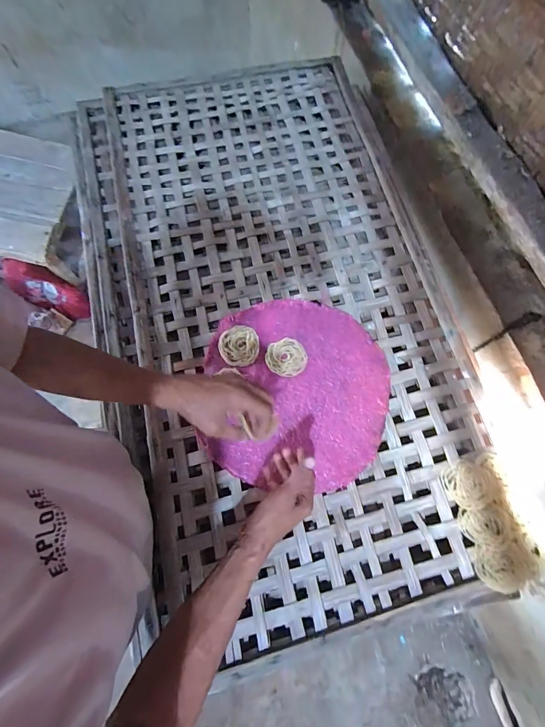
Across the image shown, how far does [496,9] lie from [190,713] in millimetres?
1166

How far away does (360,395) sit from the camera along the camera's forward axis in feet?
2.076

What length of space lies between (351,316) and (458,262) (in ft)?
0.965

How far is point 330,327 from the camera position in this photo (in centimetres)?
67.3

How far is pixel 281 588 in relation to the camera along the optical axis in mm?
529

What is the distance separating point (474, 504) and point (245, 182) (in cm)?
76.5

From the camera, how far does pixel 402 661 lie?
1.142m

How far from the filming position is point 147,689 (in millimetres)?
357

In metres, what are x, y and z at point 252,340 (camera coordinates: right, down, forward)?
(-0.038, -0.043, 0.655)

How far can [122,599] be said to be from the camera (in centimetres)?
32.3

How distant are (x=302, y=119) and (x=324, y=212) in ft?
0.869

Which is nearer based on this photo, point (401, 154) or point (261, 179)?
point (261, 179)

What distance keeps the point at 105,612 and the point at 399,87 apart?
3.880ft

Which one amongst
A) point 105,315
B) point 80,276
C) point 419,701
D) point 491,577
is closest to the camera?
point 491,577

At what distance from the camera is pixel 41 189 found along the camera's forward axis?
1.264 meters

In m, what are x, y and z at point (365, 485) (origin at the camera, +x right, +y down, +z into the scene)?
(0.154, 0.203, 0.586)

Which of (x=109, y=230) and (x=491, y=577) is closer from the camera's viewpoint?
(x=491, y=577)

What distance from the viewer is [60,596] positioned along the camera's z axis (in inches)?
9.74

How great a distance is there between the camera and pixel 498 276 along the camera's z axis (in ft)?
2.503

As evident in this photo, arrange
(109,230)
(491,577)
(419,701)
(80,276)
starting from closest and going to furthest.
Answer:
1. (491,577)
2. (109,230)
3. (419,701)
4. (80,276)

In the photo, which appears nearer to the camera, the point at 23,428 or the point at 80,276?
the point at 23,428

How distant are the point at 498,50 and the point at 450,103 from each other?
0.349 feet

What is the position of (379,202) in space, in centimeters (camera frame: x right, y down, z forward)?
(23.0, -34.5, 75.9)
